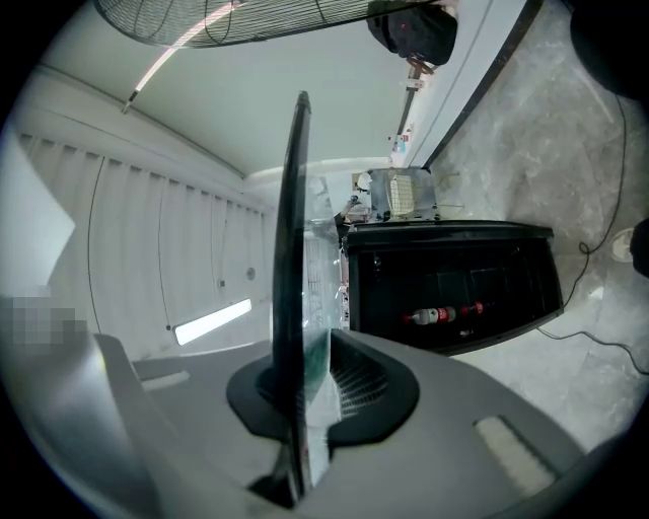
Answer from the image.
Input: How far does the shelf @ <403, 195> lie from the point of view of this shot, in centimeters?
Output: 124.0 centimeters
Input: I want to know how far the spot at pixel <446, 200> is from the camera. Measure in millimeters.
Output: 1379 millimeters
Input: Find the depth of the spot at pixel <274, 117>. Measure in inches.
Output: 42.4 inches
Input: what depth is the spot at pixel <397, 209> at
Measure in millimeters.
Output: 1312 millimeters
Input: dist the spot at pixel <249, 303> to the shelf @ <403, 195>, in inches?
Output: 93.8 inches
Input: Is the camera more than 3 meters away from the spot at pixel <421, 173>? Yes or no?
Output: no
